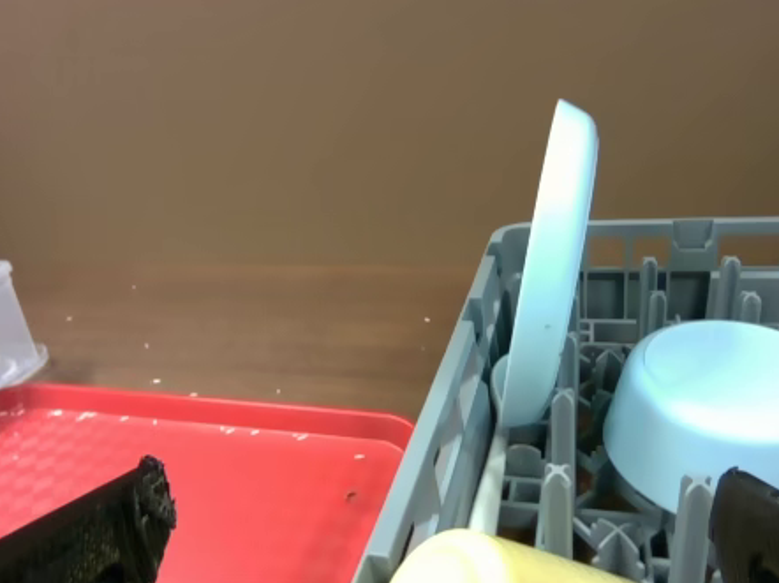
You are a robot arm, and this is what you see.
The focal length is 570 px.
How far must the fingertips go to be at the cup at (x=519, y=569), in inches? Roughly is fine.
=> 3
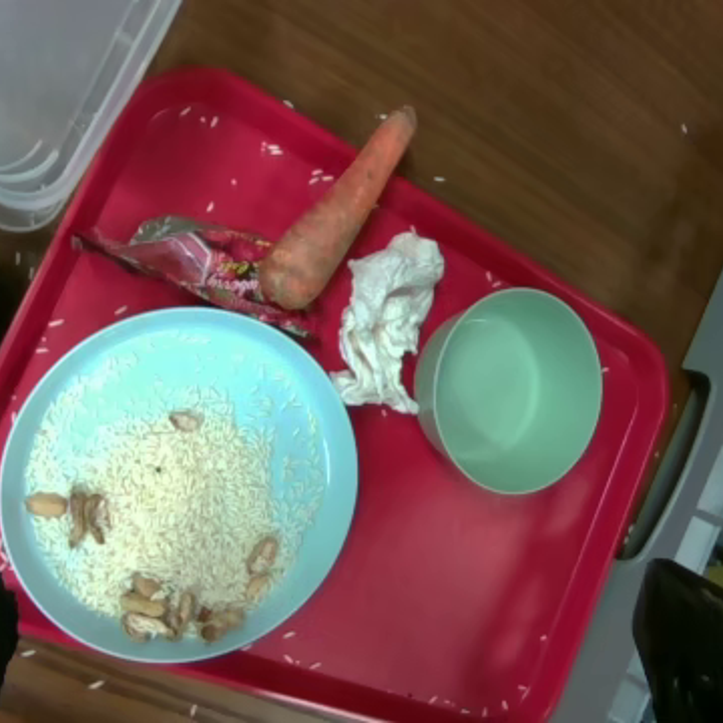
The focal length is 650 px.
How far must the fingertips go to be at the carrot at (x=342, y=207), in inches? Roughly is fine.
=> 11
